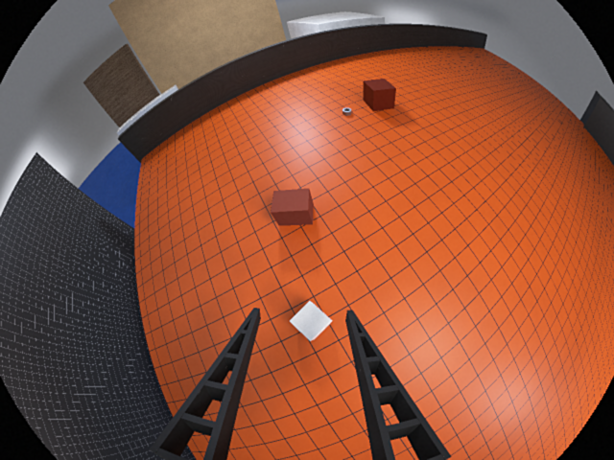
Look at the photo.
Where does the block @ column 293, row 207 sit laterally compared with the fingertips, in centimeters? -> To line the gripper up with the block @ column 293, row 207, it needs to move 1.3 centimeters to the left.
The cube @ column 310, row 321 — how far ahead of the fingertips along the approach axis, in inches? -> The remaining forward travel before the fingers are even with the cube @ column 310, row 321 is 1.3 inches.
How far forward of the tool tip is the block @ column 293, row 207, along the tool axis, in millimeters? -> Along the gripper's pointing direction, the block @ column 293, row 207 lies ahead of the fingertips by 113 millimeters.
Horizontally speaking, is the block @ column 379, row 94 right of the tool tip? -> Yes.
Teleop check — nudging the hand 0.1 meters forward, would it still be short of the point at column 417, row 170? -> Yes.
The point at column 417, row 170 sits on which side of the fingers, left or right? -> The point at column 417, row 170 is positioned to the gripper's right.
